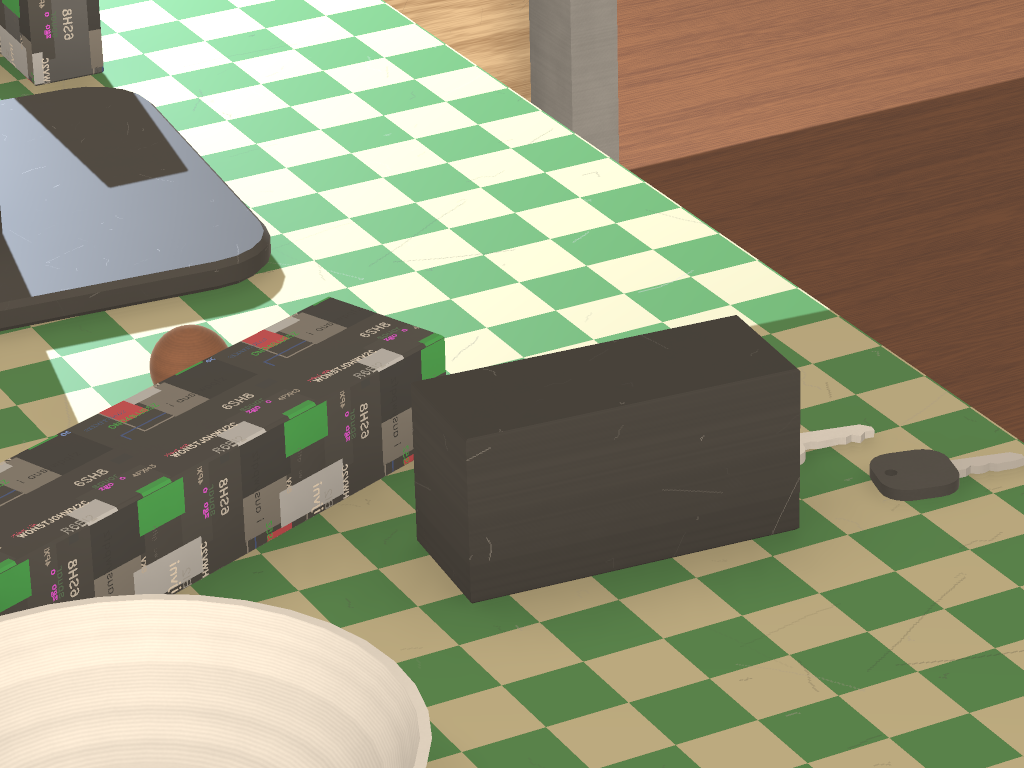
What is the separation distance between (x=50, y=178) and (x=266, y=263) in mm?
96

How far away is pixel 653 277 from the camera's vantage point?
1.340m

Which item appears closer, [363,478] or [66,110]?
[363,478]

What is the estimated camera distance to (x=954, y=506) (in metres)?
1.192

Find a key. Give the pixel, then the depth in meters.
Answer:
[931, 472], 1.204 meters

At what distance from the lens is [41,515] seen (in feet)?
3.685

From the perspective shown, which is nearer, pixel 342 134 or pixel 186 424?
pixel 186 424

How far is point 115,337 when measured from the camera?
1309mm

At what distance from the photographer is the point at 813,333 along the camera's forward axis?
1299 mm

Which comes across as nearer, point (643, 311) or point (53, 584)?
point (53, 584)

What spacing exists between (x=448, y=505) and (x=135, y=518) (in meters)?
0.088

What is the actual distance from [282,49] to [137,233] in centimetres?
19.3

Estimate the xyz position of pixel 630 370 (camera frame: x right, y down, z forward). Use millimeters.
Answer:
(34, -4, 1160)

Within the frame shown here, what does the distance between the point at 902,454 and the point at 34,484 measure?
0.260 m

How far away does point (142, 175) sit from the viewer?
1401 mm

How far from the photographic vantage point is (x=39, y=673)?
1075mm

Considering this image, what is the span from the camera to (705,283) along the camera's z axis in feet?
4.379

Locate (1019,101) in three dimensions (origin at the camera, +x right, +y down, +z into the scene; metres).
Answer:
(0.451, -0.251, 3.633)
